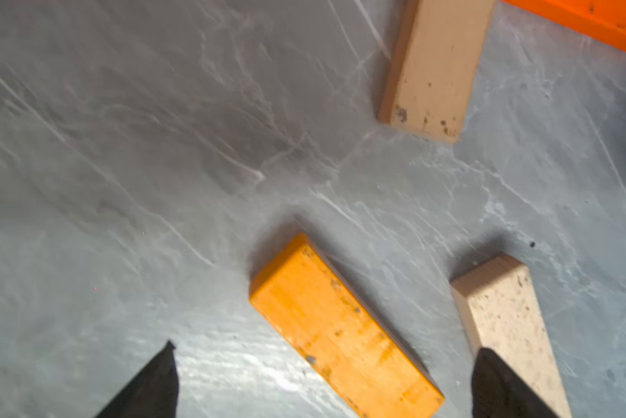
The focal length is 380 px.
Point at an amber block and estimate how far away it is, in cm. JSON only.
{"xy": [342, 338], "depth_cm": 14.0}
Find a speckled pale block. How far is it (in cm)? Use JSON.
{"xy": [508, 328], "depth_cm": 15.3}
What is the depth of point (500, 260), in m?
0.160
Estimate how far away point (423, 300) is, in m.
0.160
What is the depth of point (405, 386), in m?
0.147
